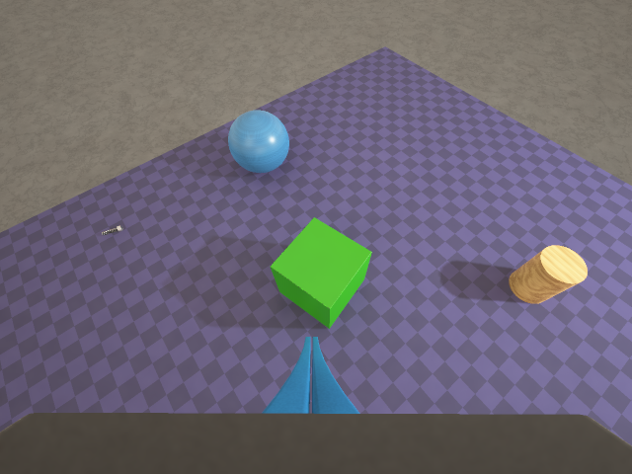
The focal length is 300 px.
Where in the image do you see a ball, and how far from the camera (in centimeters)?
(258, 141), 30.0 centimeters

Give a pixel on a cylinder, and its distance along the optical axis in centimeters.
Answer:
(548,275), 22.8 centimeters

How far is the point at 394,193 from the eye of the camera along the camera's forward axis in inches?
13.05

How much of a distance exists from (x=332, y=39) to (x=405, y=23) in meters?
0.47

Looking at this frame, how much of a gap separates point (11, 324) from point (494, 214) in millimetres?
476

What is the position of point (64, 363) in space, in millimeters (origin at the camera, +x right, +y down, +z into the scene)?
(-211, 107, 249)

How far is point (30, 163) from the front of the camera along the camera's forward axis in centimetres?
124.6

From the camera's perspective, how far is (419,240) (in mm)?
300

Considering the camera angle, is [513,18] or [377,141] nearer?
[377,141]

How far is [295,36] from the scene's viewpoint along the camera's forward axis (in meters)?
1.71

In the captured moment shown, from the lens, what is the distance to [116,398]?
9.25 inches

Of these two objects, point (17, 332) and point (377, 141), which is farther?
point (377, 141)

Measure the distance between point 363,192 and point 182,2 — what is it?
7.992 ft

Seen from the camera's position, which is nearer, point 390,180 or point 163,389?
point 163,389

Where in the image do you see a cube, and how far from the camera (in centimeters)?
(321, 271), 22.4 centimeters

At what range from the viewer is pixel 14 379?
24.4 cm

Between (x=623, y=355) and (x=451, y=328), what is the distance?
0.438 feet

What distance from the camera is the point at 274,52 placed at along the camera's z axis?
1629mm

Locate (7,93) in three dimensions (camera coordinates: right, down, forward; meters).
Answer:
(-1.571, -0.731, 1.511)

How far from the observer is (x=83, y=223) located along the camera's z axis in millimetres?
323

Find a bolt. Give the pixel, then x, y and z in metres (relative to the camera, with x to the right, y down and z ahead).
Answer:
[118,228], at (-0.208, -0.009, 0.311)
